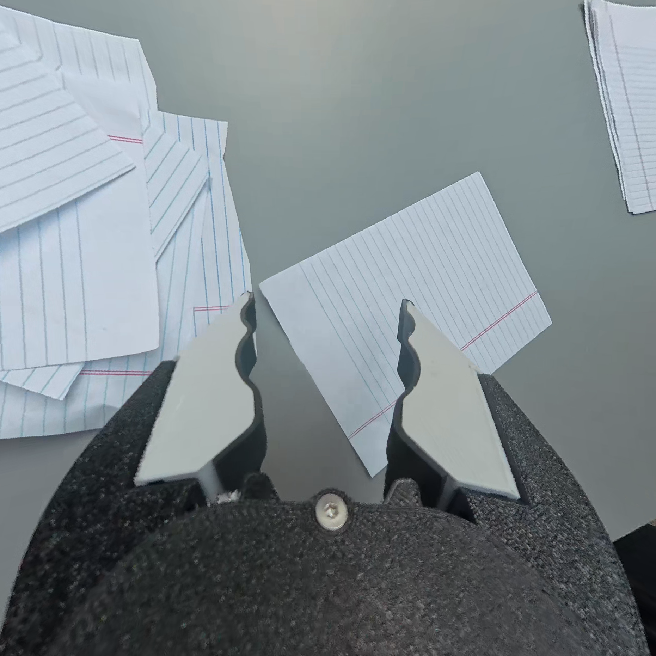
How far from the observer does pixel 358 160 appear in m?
0.177

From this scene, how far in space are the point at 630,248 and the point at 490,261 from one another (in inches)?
6.51

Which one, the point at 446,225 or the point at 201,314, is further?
the point at 446,225

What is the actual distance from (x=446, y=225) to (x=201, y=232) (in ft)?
0.511

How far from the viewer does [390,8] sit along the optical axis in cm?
19.1

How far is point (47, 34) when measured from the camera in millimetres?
129

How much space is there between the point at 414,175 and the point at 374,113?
4.6 cm

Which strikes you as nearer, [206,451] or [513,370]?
[206,451]

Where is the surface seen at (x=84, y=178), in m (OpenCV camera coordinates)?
(-0.109, -0.067, 0.127)

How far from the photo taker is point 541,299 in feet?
0.718

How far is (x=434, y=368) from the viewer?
0.090m

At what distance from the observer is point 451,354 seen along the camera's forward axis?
0.097 metres

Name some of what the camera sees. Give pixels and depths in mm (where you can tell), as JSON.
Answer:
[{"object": "loose lined sheet", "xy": [401, 293]}, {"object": "grey bench", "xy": [354, 81], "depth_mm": 179}]

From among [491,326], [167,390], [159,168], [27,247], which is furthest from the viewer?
[491,326]

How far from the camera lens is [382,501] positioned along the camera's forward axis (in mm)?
170

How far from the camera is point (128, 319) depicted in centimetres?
12.7

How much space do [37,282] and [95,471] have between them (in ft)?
0.333

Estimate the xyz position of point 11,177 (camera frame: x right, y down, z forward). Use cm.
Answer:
(-12.8, -6.1, 11.5)
